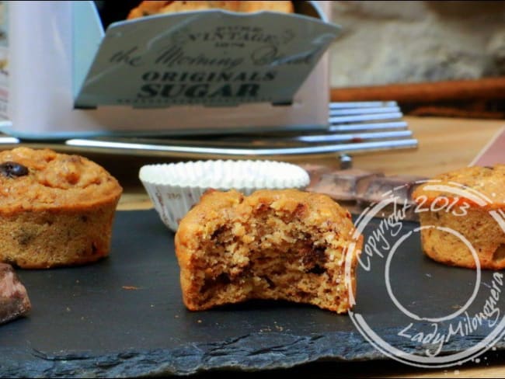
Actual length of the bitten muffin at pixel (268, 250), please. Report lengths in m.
I'd put the bitten muffin at pixel (268, 250) at 0.063 meters.
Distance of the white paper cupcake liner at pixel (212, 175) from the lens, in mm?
584 millimeters from the camera.
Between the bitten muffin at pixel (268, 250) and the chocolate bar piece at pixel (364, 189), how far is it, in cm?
Best guess: 12.9 centimeters.
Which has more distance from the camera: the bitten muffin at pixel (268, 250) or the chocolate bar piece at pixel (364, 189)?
That would be the chocolate bar piece.
